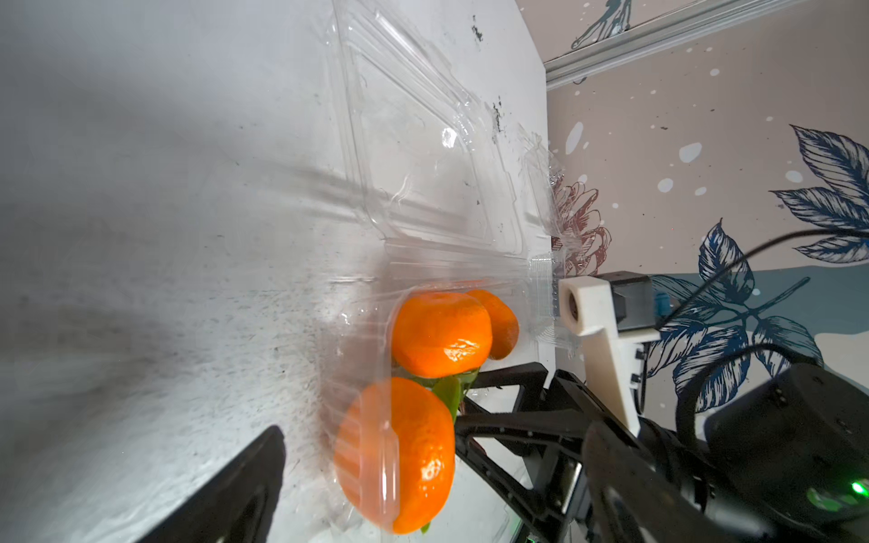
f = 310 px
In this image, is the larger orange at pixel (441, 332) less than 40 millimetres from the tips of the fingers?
No.

